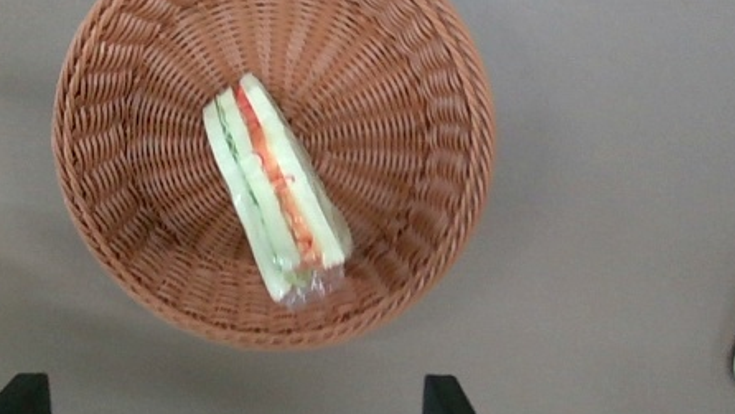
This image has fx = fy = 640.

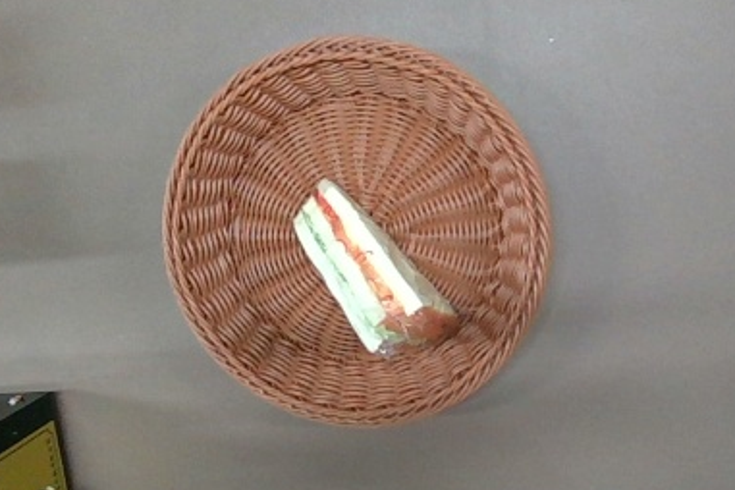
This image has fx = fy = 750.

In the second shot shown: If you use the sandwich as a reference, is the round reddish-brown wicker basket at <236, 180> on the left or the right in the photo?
left
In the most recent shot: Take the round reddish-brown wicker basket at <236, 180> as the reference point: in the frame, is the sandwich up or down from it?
down
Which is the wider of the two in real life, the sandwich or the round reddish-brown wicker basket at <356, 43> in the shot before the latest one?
round reddish-brown wicker basket
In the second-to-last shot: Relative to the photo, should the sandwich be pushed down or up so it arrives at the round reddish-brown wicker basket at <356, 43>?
up
